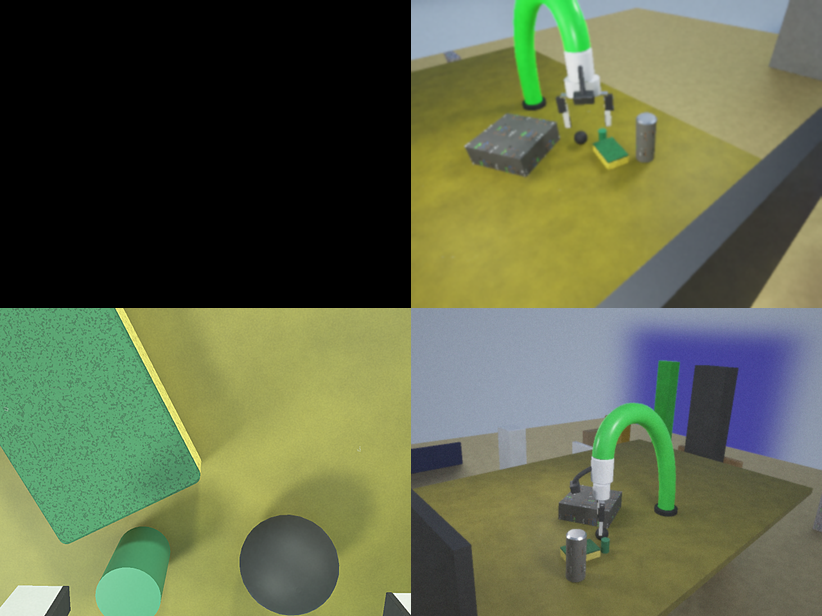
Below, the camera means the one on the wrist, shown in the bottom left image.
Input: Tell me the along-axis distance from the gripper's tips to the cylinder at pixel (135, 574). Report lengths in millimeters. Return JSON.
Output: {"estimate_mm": 29}
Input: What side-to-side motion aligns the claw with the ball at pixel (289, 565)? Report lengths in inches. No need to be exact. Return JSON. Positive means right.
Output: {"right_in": 1}
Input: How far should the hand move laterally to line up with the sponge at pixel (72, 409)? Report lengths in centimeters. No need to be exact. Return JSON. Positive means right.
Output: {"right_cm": -6}
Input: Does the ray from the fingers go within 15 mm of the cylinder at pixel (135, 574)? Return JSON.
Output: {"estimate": false}
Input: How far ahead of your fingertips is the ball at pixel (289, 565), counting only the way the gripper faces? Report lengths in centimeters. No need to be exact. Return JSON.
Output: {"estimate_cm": 3}
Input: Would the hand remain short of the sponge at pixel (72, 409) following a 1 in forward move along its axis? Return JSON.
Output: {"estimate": true}
